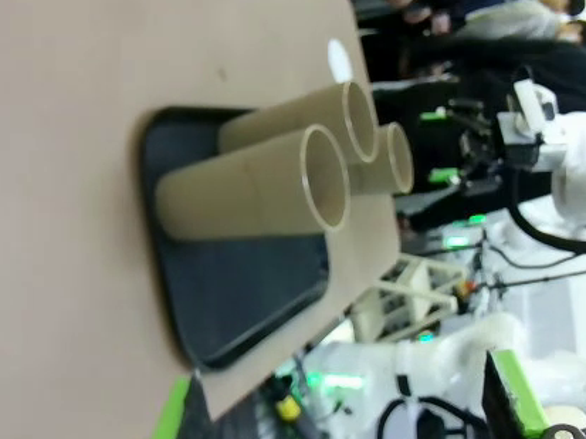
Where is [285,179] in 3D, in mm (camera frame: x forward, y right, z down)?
(386, -5, -30)

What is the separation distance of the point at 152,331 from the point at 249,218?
138 mm

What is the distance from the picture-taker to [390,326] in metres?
2.43

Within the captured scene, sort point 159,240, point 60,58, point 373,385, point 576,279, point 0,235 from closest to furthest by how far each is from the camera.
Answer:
point 0,235, point 60,58, point 159,240, point 373,385, point 576,279

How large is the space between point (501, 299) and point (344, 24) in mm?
2453

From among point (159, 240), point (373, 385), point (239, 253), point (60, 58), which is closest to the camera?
point (60, 58)

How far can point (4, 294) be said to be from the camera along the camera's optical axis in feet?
1.03

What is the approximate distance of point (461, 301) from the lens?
7.623 ft

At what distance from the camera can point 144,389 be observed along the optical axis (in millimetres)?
420

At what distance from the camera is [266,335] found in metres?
0.59

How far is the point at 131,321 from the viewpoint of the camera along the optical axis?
42.0 cm

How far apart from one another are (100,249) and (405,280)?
6.219 feet

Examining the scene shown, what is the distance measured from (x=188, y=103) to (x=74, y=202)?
190 mm

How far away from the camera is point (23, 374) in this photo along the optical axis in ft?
1.04

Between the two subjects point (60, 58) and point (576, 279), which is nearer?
point (60, 58)

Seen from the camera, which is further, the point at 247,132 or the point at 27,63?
the point at 247,132

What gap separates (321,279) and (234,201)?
35.7 cm

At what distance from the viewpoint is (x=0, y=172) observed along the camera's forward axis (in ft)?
1.05

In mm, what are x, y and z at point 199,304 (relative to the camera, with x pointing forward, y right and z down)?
(502, -93, 85)

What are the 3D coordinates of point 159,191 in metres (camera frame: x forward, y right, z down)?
(0.462, -0.122, -0.025)

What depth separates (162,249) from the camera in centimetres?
45.2

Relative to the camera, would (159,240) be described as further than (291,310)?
No
